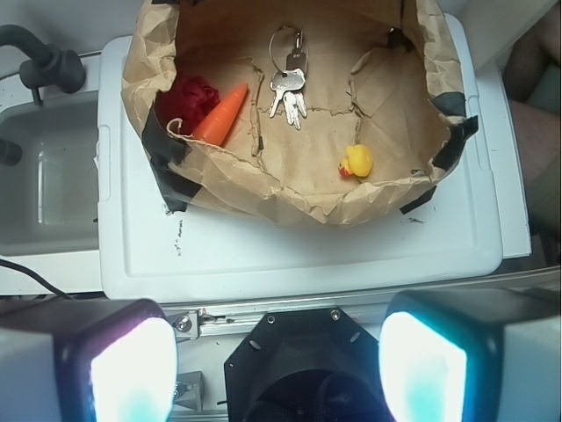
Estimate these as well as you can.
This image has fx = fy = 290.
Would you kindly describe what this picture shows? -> A gripper's view looks down on an open brown paper bag holding a bunch of keys, a yellow toy duck, an orange carrot-like object and a crumpled red item, set on a white surface beside a grey sink.
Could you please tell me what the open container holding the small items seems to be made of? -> Brown paper
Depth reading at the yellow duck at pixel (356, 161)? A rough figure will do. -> 28 cm
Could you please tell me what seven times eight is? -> Fifty-six
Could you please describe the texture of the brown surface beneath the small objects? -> It is creased and wrinkled, with some raised, torn-looking seams.
